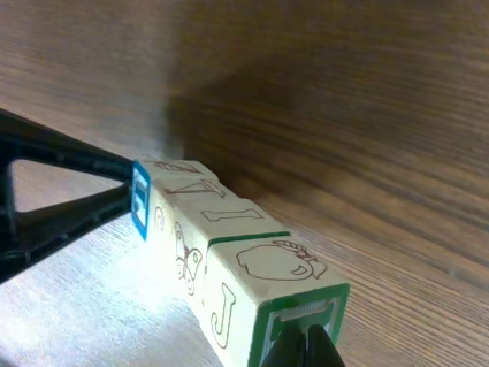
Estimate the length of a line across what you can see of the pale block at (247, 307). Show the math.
Actual size ~ 4.1 cm
Endpoints: (203, 331), (330, 264)
Size in the image = sqrt((330 - 203)**2 + (331 - 264)**2) = 144 px
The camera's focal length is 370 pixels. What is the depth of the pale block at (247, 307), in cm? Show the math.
Distance = focal length * actual size / size in the image = 370 * 4.1 / 144 = 10.5 cm
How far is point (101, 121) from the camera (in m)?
0.226
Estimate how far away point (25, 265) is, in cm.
15.1
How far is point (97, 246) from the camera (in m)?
0.255
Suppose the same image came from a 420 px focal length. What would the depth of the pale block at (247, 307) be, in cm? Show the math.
Distance = focal length * actual size / size in the image = 420 * 4.1 / 144 = 12.0 cm
